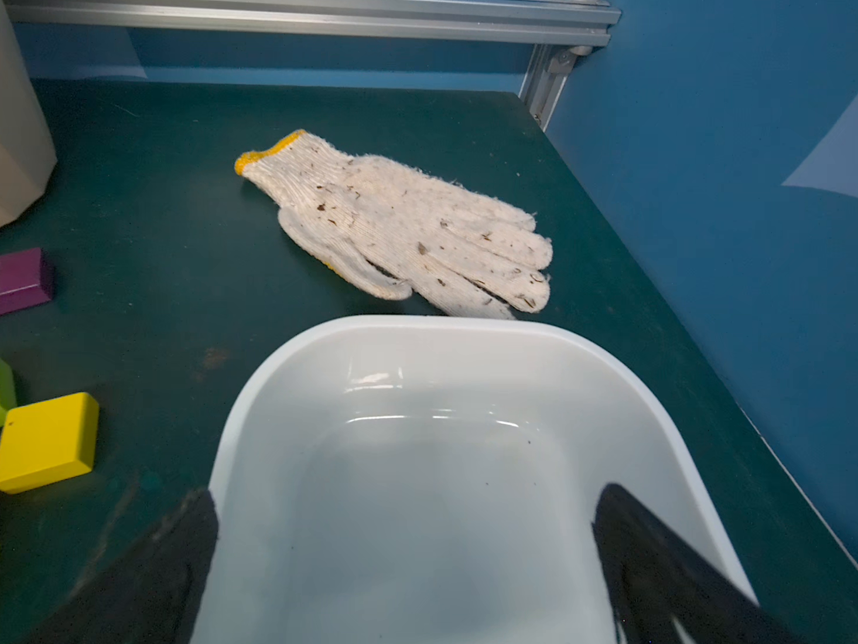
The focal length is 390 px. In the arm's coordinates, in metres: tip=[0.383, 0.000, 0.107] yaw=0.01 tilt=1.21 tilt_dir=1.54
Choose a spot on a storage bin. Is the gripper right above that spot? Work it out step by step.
Storage bin: at (441, 323)
Going straight down, the gripper lands at: (373, 579)
Offset right in the image ≈ 0.022 m
Offset up in the image ≈ 0.078 m
Image right, in the arm's axes = (cos(yaw), sin(yaw)) = (cos(0.01), sin(0.01)) = (1.000, 0.010)
Image up, in the arm's axes = (-sin(yaw), cos(yaw)) = (-0.010, 1.000)
Move = offset right × image right + offset up × image up = 0.022 × (1.000, 0.010) + 0.078 × (-0.010, 1.000) = (0.021, 0.078) m
New position = tip + move = (0.383, 0.000) + (0.021, 0.078) = (0.404, 0.078) m
Distance to move = √(0.021² + 0.078²) = 0.081 m
Lined up (within 0.02 m)? 0.081 ≥ 0.02, so no
